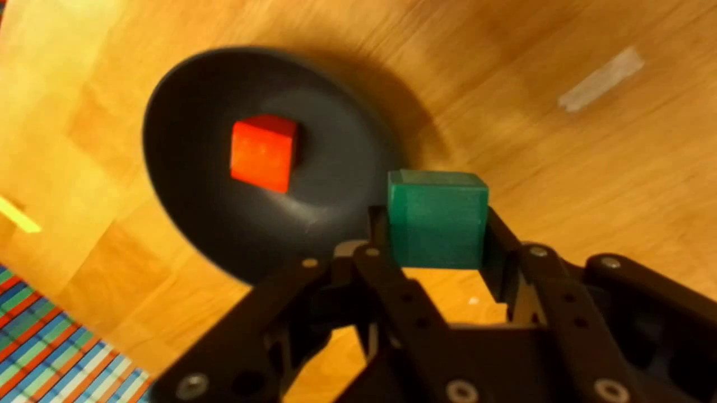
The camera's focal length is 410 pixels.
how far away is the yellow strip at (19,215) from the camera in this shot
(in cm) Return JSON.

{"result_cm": 46.8}

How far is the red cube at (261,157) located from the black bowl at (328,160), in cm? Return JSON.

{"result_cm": 4.9}

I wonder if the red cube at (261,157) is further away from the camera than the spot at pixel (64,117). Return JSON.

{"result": false}

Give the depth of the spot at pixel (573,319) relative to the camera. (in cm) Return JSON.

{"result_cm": 9.0}

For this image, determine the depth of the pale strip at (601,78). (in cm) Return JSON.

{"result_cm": 22.8}

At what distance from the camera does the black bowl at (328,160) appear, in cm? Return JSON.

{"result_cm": 30.6}

